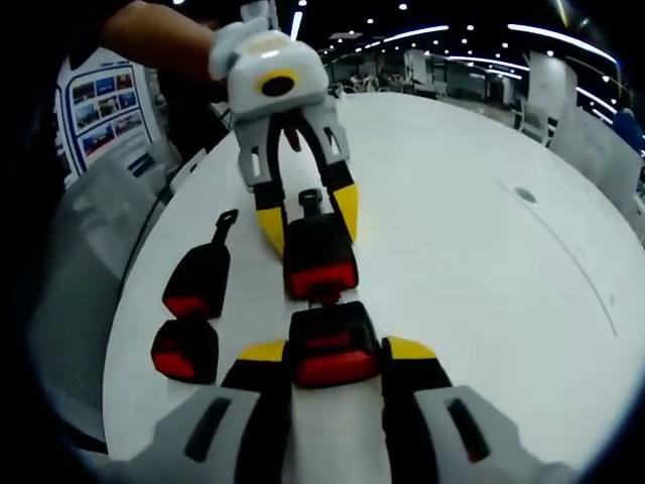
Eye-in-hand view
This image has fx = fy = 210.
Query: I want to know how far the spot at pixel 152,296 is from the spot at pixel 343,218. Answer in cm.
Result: 22.6 centimeters
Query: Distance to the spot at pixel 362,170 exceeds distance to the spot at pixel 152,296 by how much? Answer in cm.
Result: 12.1 centimeters
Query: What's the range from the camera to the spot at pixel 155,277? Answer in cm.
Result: 19.3 centimeters
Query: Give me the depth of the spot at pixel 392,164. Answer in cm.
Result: 29.9 centimeters
